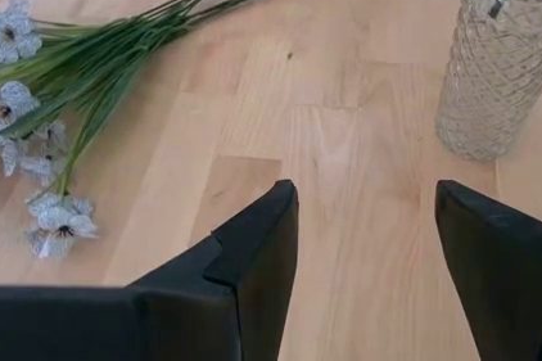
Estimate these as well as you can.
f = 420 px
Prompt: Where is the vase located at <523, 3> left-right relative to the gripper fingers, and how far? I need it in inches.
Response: right 2.8

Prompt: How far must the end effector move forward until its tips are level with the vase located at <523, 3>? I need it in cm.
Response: 8.6

